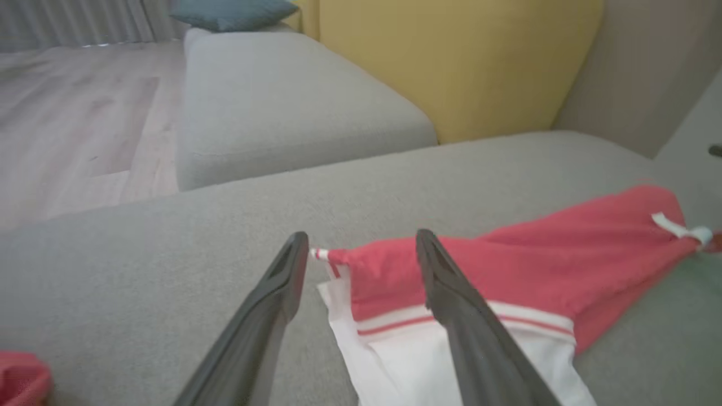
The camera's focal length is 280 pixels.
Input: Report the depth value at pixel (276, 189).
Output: 34.4 cm
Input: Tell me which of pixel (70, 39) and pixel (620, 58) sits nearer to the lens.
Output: pixel (620, 58)
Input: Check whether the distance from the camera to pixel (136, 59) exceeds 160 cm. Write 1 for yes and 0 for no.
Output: 1
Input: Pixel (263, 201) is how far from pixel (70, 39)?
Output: 363.7 cm
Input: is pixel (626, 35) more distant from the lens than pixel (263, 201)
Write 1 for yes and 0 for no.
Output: 1
